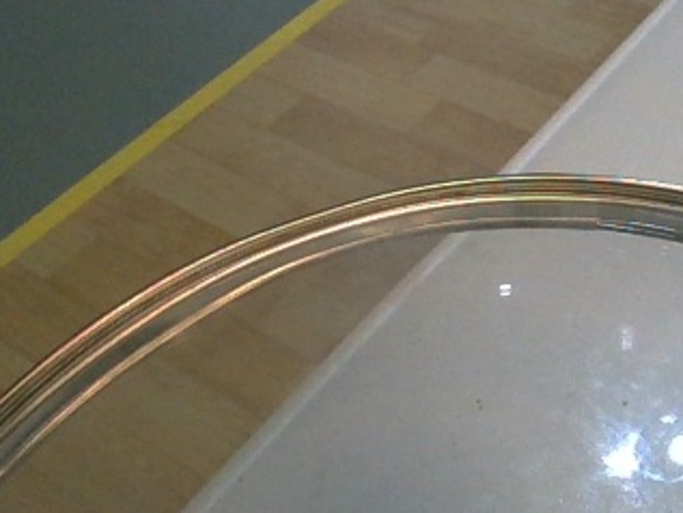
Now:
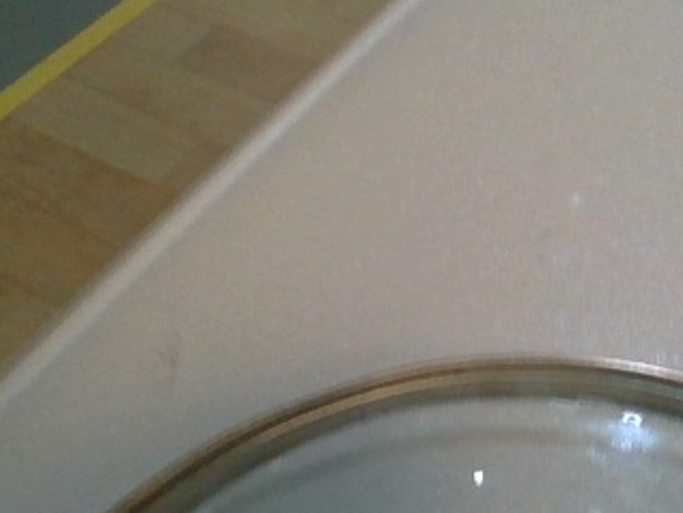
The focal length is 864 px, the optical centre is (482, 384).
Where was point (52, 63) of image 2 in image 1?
[161, 128]
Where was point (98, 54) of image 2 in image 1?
[200, 120]
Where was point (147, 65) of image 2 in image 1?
[244, 131]
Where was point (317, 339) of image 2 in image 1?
[425, 474]
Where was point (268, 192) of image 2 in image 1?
[391, 363]
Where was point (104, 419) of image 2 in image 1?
out of view
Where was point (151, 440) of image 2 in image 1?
out of view
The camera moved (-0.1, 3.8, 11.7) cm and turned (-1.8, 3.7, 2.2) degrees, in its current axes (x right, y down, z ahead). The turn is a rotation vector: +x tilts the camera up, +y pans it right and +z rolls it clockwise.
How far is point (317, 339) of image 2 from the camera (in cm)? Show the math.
In image 1: (425, 474)
Lens distortion: small
Without the rotation = (425, 474) rotated by (1.8, -3.7, -2.2) degrees = (372, 450)
Shift in y = 450 − 339 = 111 px
Pixels from centre = 450 − 384 = 66 px
Depth = (focal length × move down − pixels from centre × move ahead) / shift = (864 × 3.8 − 66 × 11.7) / 111 = (3283.2 − 772.2) / 111 = 2511 / 111 = 22.6 cm
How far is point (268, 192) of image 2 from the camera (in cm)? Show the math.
In image 1: (391, 363)
Lens distortion: small
Without the rotation = (391, 363) rotated by (1.8, -3.7, -2.2) degrees = (333, 340)
Shift in y = 340 − 192 = 148 px
Pixels from centre = 340 − 384 = -44 px
Depth = (focal length × move down − pixels from centre × move ahead) / shift = (864 × 3.8 − (-44) × 11.7) / 148 = (3283.2 − (-514.8)) / 148 = 3798 / 148 = 25.7 cm
